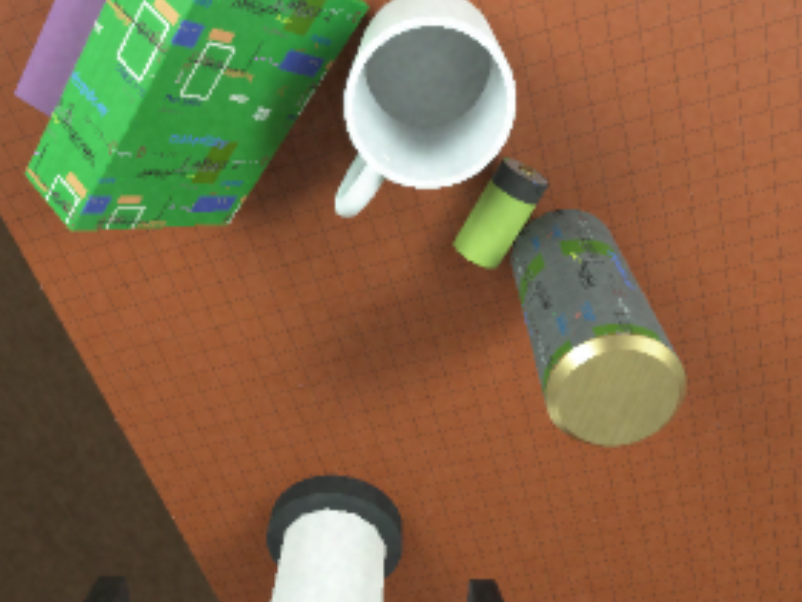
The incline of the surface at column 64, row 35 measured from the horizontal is 0°.
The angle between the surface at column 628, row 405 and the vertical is 90°.
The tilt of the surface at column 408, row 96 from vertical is 90°.
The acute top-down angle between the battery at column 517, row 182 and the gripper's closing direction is 66°.
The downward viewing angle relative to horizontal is 62°.
